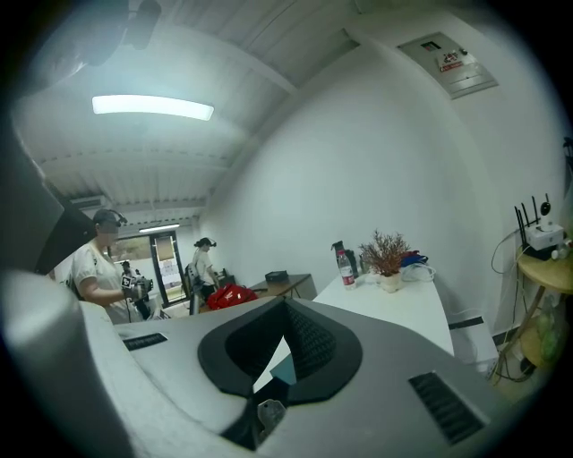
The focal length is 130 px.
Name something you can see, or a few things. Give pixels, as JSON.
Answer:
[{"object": "container", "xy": [283, 369]}]

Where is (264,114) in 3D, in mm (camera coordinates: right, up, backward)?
(-311, 1905, -1813)

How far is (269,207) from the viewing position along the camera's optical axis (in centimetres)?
192.1

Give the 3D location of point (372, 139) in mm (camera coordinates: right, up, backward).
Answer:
(786, 801, -947)

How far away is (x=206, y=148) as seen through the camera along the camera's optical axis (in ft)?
7.003

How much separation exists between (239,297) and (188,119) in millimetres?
2509

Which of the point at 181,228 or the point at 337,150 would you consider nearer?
the point at 337,150

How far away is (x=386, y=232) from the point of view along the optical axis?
97.5 cm

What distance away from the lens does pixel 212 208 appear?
11.637 ft

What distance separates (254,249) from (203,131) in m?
2.200

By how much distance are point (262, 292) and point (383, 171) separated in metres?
1.589

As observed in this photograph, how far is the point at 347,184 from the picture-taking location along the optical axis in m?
1.162

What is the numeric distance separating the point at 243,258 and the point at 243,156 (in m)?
1.948

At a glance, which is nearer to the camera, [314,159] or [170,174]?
[314,159]

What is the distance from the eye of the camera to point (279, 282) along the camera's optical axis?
152.3 cm

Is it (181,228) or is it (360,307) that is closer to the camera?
(360,307)

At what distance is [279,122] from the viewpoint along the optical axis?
5.352 ft

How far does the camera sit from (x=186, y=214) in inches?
176.31
